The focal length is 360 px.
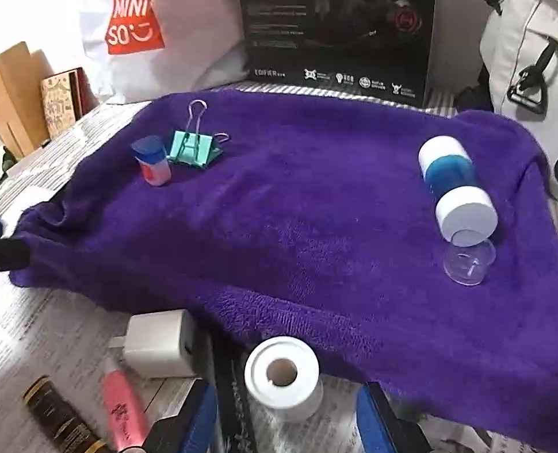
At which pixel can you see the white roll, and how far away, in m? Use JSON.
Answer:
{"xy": [285, 377], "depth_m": 0.128}

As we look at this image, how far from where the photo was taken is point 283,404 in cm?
11.6

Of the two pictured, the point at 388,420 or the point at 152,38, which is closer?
the point at 388,420

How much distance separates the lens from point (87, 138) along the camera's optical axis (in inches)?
15.13

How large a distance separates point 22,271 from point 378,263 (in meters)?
0.24

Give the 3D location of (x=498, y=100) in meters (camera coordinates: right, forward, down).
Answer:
(0.183, 0.250, -0.118)

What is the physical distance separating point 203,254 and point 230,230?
0.02 meters

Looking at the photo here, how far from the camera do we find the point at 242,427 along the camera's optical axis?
4.83 inches

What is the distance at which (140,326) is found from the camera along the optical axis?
0.15 meters

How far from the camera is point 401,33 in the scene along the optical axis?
11.98 inches

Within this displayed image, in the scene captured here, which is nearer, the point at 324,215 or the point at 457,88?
the point at 324,215

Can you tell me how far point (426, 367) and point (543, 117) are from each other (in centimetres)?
22.4

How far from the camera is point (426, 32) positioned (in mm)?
291

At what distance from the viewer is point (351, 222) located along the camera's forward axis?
0.711ft

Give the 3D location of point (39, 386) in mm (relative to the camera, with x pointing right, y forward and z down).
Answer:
(-132, 146, 79)

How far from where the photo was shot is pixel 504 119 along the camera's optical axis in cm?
23.8

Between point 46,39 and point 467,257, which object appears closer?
point 467,257

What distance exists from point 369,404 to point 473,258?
13.2 cm
